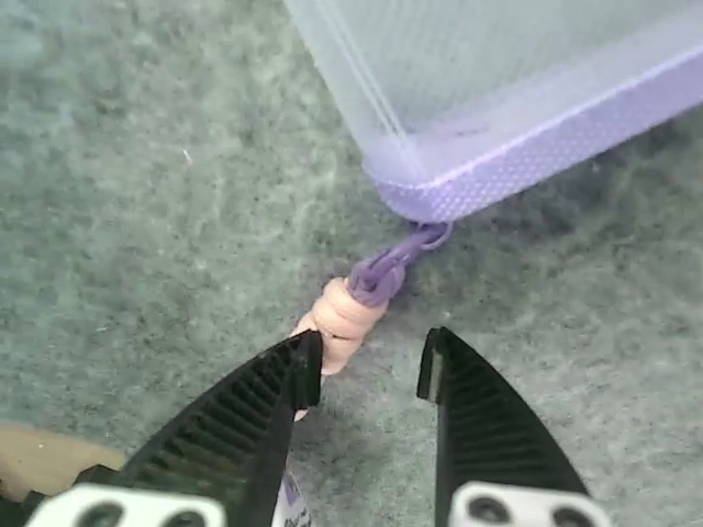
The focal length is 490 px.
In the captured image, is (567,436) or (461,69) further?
(567,436)

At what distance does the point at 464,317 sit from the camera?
0.139 meters

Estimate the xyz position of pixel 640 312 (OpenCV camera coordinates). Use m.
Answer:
(0.078, 0.013, 0.138)

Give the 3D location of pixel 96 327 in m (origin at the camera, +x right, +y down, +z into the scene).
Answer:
(-0.074, 0.018, 0.139)

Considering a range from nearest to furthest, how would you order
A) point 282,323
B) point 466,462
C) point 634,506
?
point 466,462 → point 282,323 → point 634,506

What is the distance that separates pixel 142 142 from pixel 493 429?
0.102 meters

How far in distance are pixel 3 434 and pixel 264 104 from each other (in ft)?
0.432

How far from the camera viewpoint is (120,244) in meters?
0.129

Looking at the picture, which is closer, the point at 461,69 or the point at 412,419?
the point at 461,69

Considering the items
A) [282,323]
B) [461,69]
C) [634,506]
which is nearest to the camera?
[461,69]

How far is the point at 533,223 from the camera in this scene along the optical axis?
0.127 metres

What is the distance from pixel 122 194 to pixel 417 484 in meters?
0.124

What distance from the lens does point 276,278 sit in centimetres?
13.3

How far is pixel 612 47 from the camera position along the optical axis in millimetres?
111

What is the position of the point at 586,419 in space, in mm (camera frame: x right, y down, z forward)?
(69, 48, 152)

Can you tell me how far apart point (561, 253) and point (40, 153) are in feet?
0.435

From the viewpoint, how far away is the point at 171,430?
91mm

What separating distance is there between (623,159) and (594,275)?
3.1 centimetres

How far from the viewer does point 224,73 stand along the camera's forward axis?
0.113m

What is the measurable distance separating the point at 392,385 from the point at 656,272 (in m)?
0.079

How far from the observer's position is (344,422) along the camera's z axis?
15.3 cm

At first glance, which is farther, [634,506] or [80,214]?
[634,506]

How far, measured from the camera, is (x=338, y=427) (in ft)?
0.504
